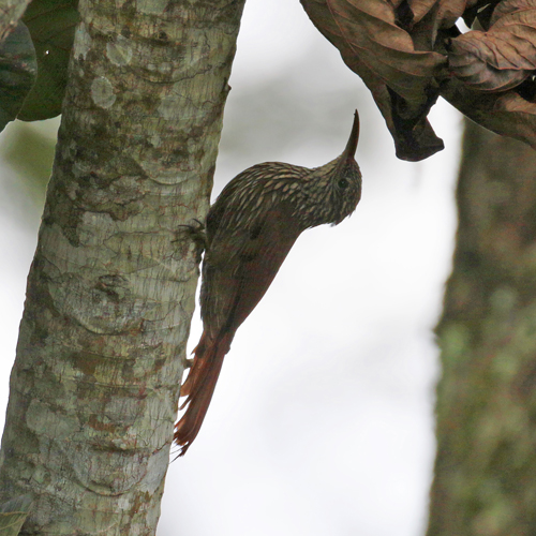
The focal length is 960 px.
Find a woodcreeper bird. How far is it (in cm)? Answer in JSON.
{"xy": [257, 255], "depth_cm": 51.5}
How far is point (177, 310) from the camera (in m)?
0.421
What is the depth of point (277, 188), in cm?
55.3
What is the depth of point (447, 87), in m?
0.390
